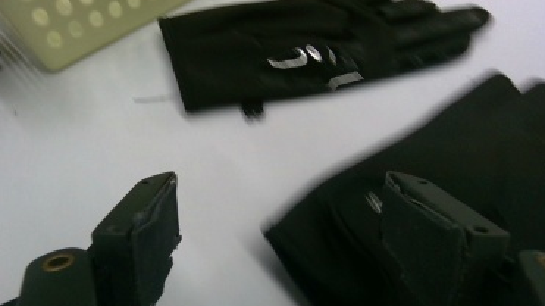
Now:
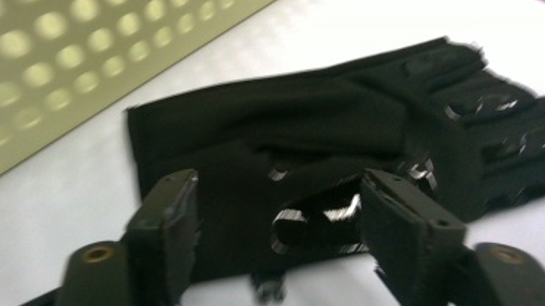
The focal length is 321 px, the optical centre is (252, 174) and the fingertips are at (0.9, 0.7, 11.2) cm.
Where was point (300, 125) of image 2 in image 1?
[277, 26]
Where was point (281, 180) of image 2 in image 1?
[265, 48]
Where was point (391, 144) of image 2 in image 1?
[336, 32]
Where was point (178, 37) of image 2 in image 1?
out of view
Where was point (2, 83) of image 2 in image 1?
out of view
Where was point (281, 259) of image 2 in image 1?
[262, 91]
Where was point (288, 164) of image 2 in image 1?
[270, 41]
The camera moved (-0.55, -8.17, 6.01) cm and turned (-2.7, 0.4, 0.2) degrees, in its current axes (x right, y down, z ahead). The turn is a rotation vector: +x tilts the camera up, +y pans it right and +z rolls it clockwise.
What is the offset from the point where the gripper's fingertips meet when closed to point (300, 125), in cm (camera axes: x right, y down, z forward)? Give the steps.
Same point in image 1: (277, 26)
Lens distortion: small
Corrected for the turn = (277, 26) rotated by (2.7, -0.4, -0.2) degrees = (275, 7)
Disparity in y = 7 − 125 = -118 px
Pixels from centre = 7 − 174 = -167 px
Depth = (focal length × move down − pixels from centre × move ahead) ÷ disparity = (321 × (-8.17) − (-167) × 6.01) ÷ (-118) = (-2622.57 − (-1003.67)) ÷ (-118) = -1618.9 ÷ (-118) = 13.7 cm
Right of the camera = (x − centre x) × depth ÷ focal length = (300 − 252) × 13.7 ÷ 321 = 2.0 cm
Down from the camera = (y − centre y) × depth ÷ focal length = (125 − 174) × 13.7 ÷ 321 = -2.1 cm
From the fingertips = (right, down, depth) − fingertips = (2.0, -2.1, 13.7) − (0.9, 0.7, 11.2) = (1.1, -2.8, 2.5) cm
Would closing now pinch that exact spot? no
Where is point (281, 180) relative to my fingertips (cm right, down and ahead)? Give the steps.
Same point in image 1: (265, 48)
Lens distortion: small
Corrected for the turn = (265, 48) rotated by (2.7, -0.4, -0.2) degrees = (263, 30)
Disparity in y = 30 − 180 = -150 px
Pixels from centre = 30 − 174 = -144 px
Depth = (focal length × move down − pixels from centre × move ahead) ÷ disparity = (321 × (-8.17) − (-144) × 6.01) ÷ (-150) = (-2622.57 − (-865.44)) ÷ (-150) = -1757.13 ÷ (-150) = 11.7 cm
Right of the camera = (x − centre x) × depth ÷ focal length = (281 − 252) × 11.7 ÷ 321 = 1.1 cm
Down from the camera = (y − centre y) × depth ÷ focal length = (180 − 174) × 11.7 ÷ 321 = 0.2 cm
From the fingertips = (right, down, depth) − fingertips = (1.1, 0.2, 11.7) − (0.9, 0.7, 11.2) = (0.2, -0.5, 0.5) cm
Would closing now pinch that exact spot? maybe
